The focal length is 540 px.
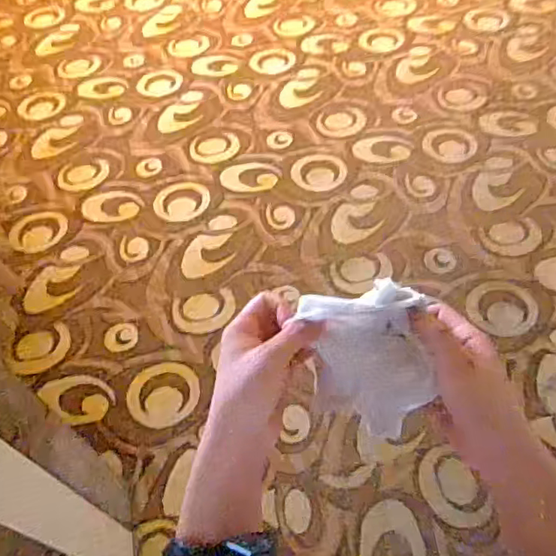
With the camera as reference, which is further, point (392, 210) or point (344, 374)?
point (392, 210)

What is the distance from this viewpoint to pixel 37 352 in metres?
1.721

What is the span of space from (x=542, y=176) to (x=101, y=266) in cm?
168.9

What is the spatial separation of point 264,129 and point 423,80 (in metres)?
0.752

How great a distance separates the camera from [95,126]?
244.0 cm

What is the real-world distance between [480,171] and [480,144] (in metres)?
0.188

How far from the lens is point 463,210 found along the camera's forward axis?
6.568 feet

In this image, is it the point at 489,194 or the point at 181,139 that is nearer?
the point at 489,194

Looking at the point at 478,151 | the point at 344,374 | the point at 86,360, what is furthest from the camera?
the point at 478,151

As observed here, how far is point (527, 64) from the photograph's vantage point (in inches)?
97.60

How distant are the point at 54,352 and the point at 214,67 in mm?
1628

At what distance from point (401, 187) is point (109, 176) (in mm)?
1181

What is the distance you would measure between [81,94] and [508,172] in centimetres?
196.7

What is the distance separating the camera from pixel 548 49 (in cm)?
250.1

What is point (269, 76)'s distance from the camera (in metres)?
2.583

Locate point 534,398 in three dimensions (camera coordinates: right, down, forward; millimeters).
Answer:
(745, 350, 1575)

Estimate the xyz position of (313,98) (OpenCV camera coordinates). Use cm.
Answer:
(16.2, -81.4, 246.5)

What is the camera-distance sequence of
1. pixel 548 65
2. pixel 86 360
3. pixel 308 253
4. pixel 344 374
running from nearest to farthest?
pixel 344 374 → pixel 86 360 → pixel 308 253 → pixel 548 65

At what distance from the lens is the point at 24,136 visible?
7.969ft

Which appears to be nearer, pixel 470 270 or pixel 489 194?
pixel 470 270

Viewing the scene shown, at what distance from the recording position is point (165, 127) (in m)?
2.378

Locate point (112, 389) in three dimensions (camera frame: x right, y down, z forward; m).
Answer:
(-0.505, 0.340, 1.653)

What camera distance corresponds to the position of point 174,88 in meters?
2.558
